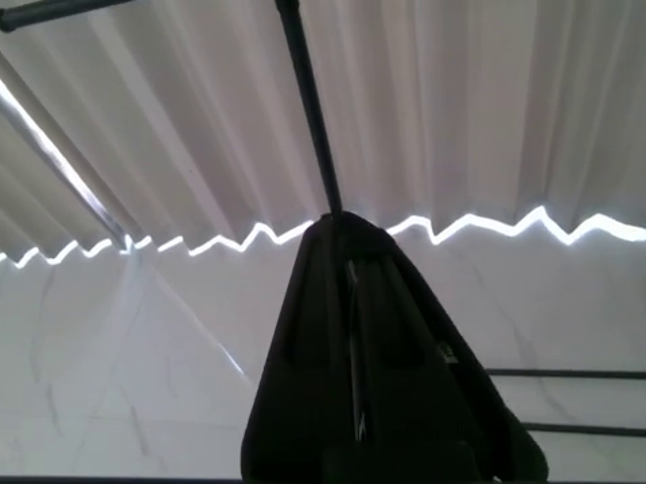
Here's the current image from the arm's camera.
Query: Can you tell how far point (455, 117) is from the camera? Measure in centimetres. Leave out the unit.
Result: 126.7
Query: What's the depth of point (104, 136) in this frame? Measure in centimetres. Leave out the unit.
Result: 137.0
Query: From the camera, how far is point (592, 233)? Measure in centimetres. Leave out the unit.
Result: 139.7
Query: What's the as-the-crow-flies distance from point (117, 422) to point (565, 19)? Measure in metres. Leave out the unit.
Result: 1.644
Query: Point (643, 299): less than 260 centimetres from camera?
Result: yes
